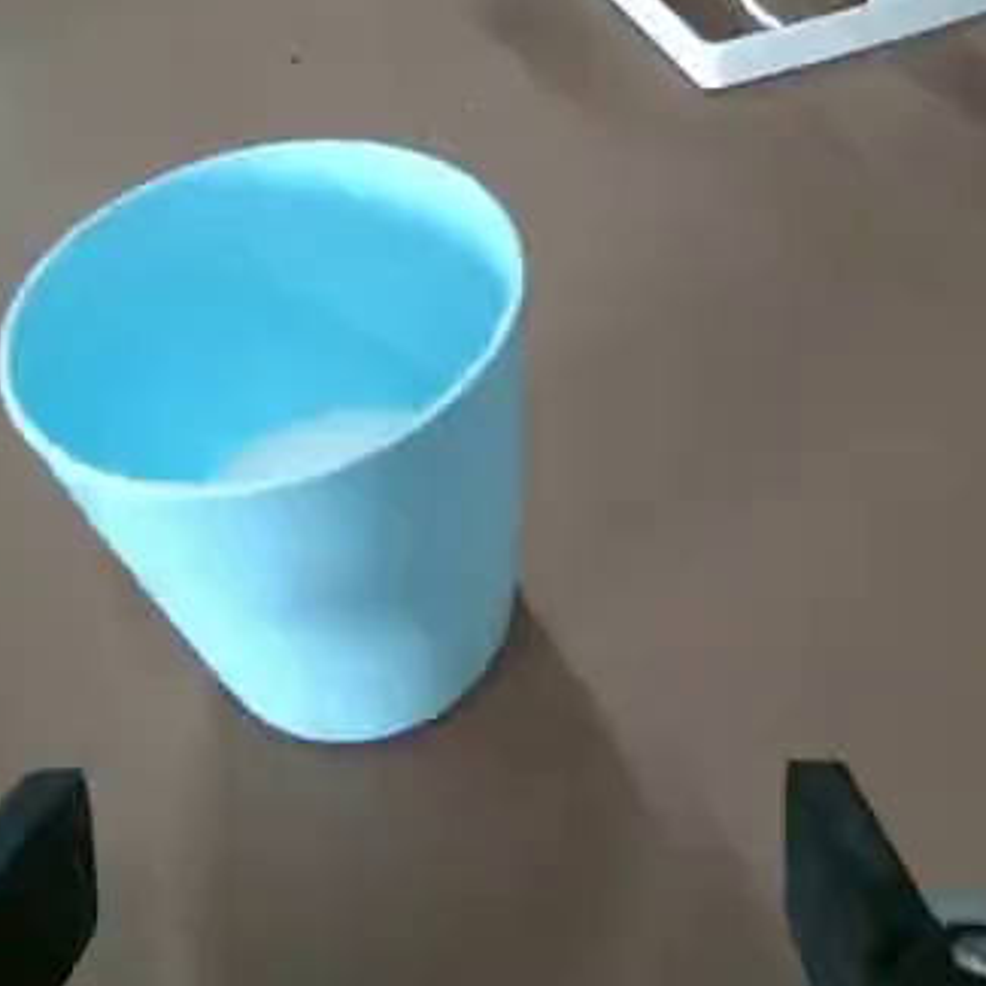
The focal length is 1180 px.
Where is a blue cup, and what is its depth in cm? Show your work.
Position in the image: (262, 362)
Edges: (259, 147), (259, 717)
Size in the image = 717 - 147 = 570 px
Actual size ≈ 9.8 cm
Distance = focal length · actual size / size in the image = 1180 · 9.8 / 570 = 20.3 cm
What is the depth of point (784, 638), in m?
0.214
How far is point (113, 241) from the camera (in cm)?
19.3
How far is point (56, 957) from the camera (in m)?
0.130
